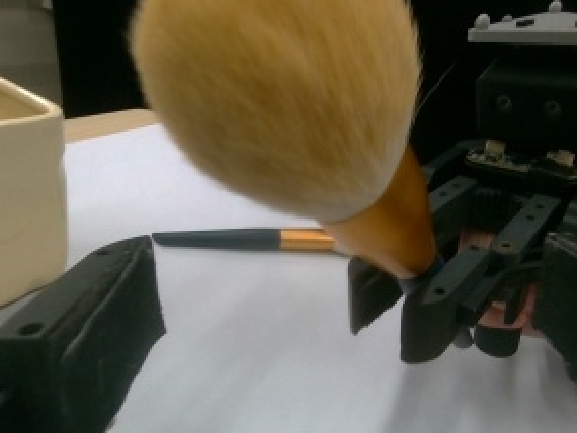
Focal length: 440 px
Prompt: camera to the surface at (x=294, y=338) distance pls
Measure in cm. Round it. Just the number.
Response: 28

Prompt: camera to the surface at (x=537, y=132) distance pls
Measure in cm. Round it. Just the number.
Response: 18

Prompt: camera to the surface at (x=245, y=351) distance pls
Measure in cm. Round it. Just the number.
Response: 26

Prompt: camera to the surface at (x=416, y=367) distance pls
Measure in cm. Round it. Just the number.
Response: 28

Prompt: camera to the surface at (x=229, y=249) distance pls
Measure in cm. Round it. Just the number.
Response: 35

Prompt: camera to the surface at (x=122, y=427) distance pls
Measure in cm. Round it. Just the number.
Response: 20

